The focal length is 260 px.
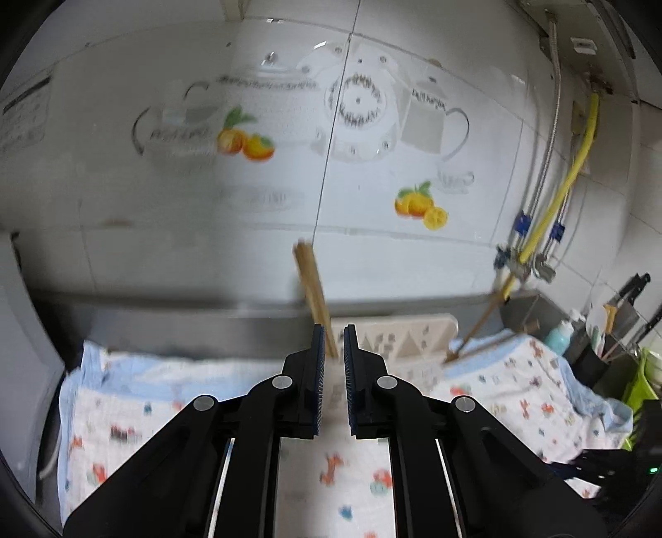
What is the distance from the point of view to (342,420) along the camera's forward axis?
0.993ft

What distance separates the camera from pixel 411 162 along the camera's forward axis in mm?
300

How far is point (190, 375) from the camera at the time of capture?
299mm

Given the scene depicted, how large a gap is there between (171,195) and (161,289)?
5.27 inches

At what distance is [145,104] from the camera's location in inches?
6.94

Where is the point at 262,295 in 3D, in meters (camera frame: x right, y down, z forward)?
(-0.098, 0.037, 0.339)

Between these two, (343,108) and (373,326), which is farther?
(373,326)

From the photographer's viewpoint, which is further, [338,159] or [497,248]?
[497,248]

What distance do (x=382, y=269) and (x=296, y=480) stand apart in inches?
12.36

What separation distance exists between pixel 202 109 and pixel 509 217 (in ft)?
1.70

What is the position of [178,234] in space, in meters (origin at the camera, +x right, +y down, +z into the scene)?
(-0.187, -0.040, 0.265)

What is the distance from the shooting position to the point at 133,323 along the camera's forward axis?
270mm

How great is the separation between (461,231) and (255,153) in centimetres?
33.0

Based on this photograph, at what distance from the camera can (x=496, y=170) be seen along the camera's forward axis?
33.9 cm

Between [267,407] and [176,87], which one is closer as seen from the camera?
[267,407]

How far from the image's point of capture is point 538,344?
45.4cm

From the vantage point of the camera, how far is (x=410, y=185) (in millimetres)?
316

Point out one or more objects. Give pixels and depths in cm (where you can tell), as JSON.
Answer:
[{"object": "holder", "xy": [397, 339], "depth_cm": 32.3}, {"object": "yellow hose", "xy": [557, 200]}]
